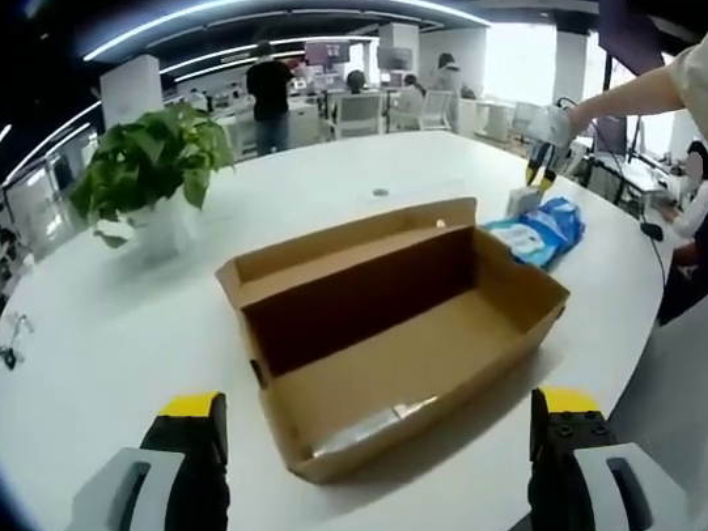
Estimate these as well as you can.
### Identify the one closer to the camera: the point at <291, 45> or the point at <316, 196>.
the point at <316, 196>

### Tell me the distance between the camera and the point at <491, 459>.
181 mm

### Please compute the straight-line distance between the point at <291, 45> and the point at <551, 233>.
6667 mm

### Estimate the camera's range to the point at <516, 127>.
3542 mm

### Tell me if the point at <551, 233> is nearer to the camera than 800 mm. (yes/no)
yes

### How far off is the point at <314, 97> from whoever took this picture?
3022 mm

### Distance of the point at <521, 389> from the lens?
232 mm

